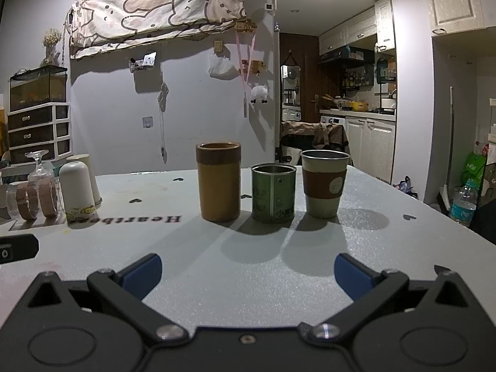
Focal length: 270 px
Jaw opening for the green tin?
Options: 6.9 centimetres | 9.6 centimetres
6.9 centimetres
How far from the camera would you say the white cup at pixel (x=75, y=192) is?
Options: 155.3 centimetres | 63.7 centimetres | 99.5 centimetres | 40.8 centimetres
40.8 centimetres
Give me the longest visible dimension of the green tin.
Options: 6.3 centimetres | 10.3 centimetres
10.3 centimetres
How far off is the sleeved paper cup at pixel (x=323, y=183) from whoever took this picture?
Options: 19.1 centimetres | 41.0 centimetres
41.0 centimetres
Estimate how far from the lens the tall brown cup at pixel (x=218, y=186) is.
Options: 28.9 centimetres | 59.5 centimetres | 41.5 centimetres | 85.4 centimetres
41.5 centimetres
